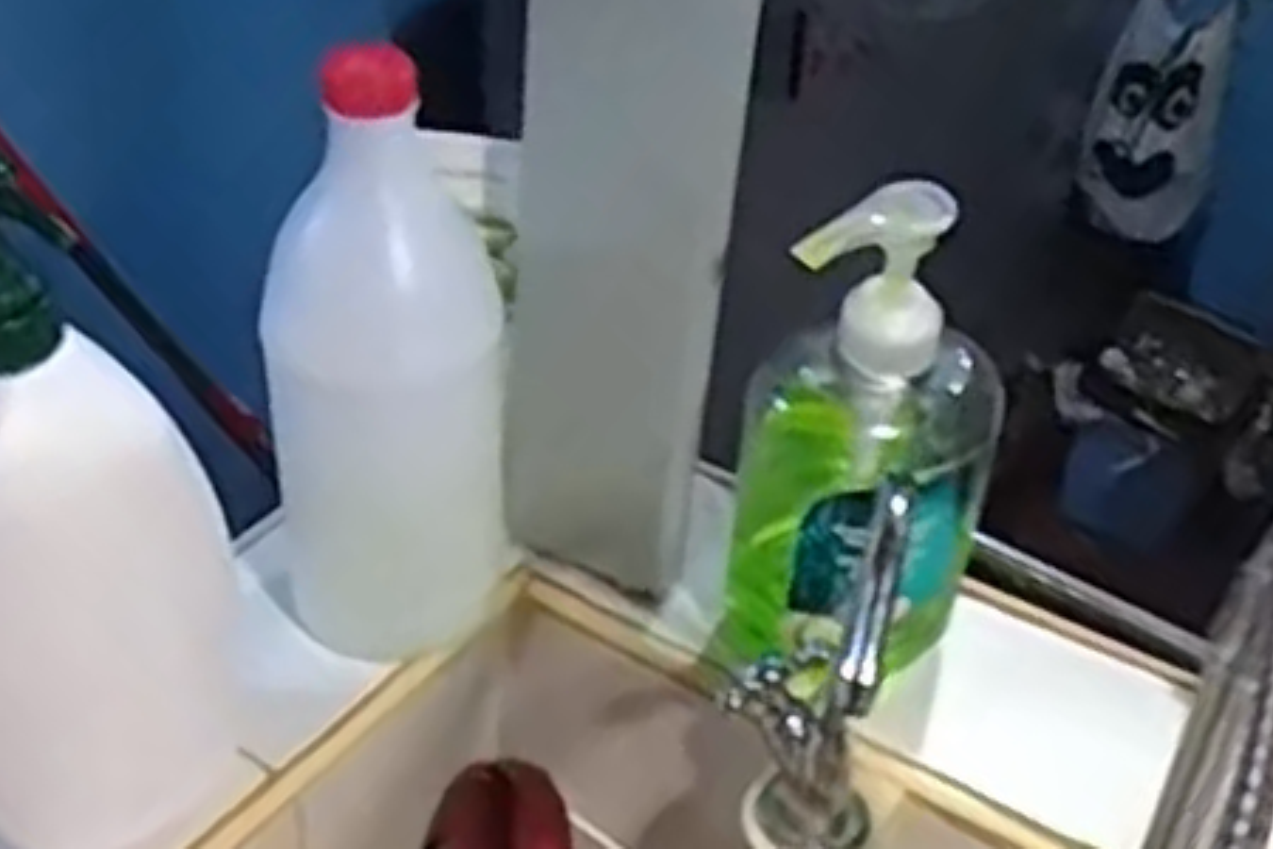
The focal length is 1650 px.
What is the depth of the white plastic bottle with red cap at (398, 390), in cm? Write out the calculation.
Endpoints: (382, 40), (382, 661)
Physical size ≈ 22.9 cm
Apparent size = 661 − 40 = 621 px
Depth = focal length × physical size ÷ apparent size = 1650 × 22.9 ÷ 621 = 60.8 cm
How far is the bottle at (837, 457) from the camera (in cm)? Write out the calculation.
Endpoints: (907, 180), (837, 642)
Physical size ≈ 17.2 cm
Apparent size = √((907 − 837)² + (642 − 180)²) = 467 px
Depth = focal length × physical size ÷ apparent size = 1650 × 17.2 ÷ 467 = 60.8 cm
